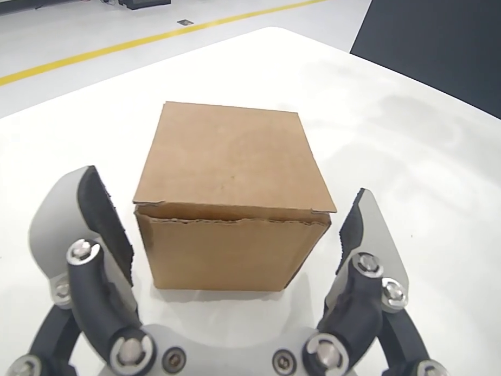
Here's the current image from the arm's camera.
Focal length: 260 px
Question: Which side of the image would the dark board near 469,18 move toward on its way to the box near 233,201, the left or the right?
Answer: Left

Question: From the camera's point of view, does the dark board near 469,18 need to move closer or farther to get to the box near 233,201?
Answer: Closer

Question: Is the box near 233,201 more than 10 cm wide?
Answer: No

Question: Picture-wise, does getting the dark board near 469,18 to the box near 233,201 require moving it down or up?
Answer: Down

